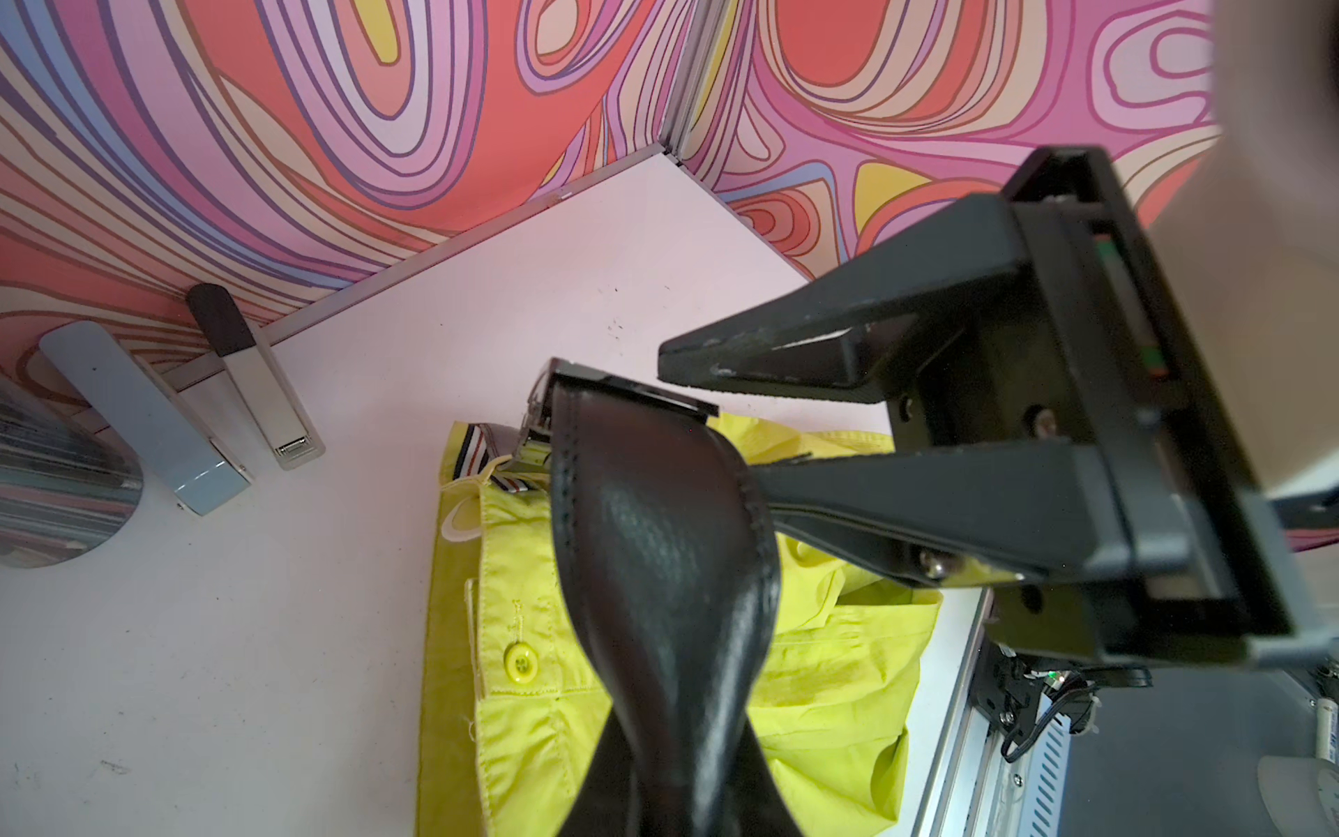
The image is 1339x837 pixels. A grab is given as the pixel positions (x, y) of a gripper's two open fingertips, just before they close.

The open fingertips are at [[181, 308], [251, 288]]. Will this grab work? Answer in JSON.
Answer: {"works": false, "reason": "slips"}

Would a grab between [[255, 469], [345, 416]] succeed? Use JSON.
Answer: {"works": false, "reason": "off_balance"}

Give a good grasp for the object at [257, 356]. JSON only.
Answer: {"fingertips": [[222, 393], [294, 368]]}

